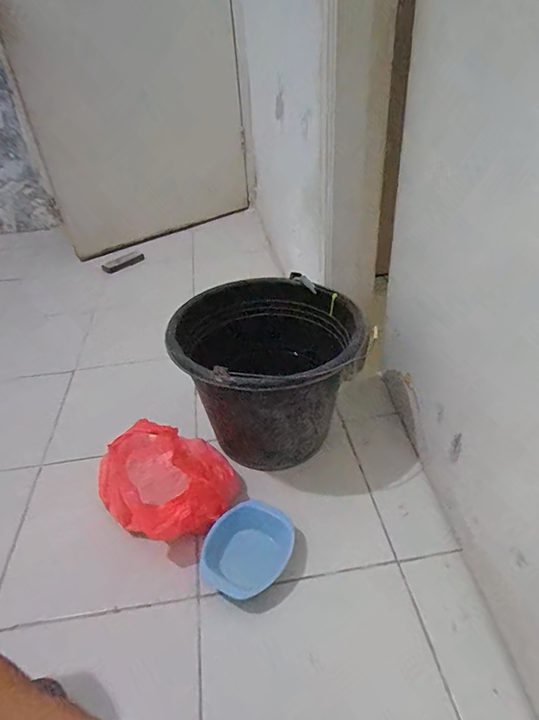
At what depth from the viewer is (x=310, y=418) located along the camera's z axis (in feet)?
2.318

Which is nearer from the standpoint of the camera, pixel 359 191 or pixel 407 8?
pixel 407 8

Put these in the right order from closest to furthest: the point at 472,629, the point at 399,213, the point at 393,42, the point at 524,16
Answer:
1. the point at 524,16
2. the point at 472,629
3. the point at 393,42
4. the point at 399,213

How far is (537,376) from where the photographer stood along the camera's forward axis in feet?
2.388

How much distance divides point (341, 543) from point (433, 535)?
0.144 metres

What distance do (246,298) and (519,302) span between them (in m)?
0.476

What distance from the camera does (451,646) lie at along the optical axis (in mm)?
576

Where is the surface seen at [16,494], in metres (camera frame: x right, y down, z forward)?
(-0.515, 0.273, 0.883)

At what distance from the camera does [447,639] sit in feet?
1.909

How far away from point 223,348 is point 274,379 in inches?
10.50

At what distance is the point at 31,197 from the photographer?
1.838 meters

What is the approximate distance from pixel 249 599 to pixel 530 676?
0.361 metres

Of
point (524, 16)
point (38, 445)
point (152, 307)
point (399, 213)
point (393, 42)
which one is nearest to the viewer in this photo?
point (524, 16)

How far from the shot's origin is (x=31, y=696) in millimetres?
257

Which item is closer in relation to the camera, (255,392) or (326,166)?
(255,392)

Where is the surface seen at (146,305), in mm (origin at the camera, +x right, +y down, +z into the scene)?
(-477, -211, 1684)

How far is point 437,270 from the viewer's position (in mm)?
765

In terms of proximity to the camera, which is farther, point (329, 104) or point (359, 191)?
point (359, 191)

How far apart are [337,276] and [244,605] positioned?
60.7cm

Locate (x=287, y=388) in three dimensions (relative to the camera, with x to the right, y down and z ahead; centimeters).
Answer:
(2.6, 4.2, 63.7)

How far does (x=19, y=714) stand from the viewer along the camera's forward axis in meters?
0.248

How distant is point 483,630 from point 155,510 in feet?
1.605

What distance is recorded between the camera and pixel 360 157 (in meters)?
0.744
